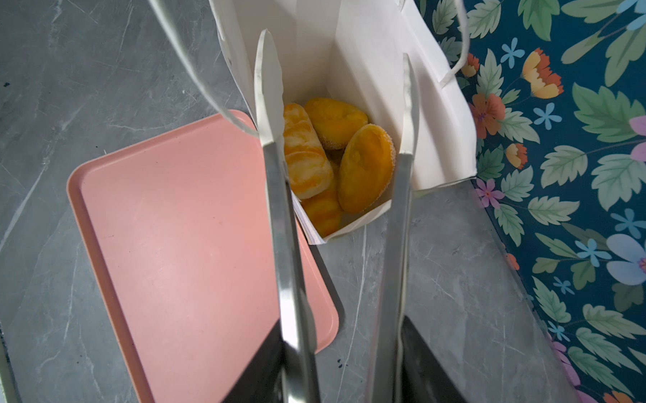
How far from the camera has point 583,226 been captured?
311 mm

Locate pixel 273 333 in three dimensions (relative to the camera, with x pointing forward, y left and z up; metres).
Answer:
(0.082, 0.015, -0.040)

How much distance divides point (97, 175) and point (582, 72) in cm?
65.8

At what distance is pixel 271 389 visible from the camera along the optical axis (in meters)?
0.066

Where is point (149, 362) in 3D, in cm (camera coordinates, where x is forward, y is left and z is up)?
(35.8, 23.3, -20.4)

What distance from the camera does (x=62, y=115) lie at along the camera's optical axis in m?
0.398

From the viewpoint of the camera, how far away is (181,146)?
0.403 meters

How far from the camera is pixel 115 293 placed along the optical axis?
366 mm

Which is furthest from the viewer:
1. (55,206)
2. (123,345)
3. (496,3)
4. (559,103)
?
(55,206)

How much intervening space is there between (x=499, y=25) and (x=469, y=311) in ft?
1.393

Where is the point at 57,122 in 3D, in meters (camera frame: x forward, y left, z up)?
(0.396, 0.399, 0.113)

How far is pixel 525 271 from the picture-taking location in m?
0.428

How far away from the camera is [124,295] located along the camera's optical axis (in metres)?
0.367

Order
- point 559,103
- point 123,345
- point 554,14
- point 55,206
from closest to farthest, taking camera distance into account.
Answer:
point 554,14, point 559,103, point 123,345, point 55,206

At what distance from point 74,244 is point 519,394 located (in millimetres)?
726

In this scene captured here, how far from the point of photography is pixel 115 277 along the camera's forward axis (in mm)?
370

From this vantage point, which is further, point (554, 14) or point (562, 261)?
point (562, 261)

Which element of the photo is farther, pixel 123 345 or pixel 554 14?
pixel 123 345

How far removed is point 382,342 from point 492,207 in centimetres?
47.9

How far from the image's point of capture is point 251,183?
404mm

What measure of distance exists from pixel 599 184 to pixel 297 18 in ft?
1.317

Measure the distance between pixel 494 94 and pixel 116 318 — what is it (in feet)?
2.055

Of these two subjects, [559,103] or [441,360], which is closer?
[559,103]
